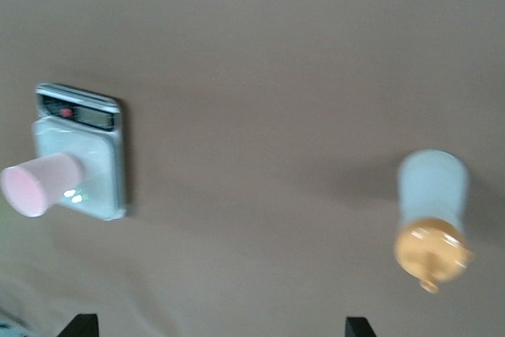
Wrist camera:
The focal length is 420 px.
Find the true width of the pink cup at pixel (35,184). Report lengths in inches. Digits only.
2.7
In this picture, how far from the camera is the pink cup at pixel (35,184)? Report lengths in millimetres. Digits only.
556
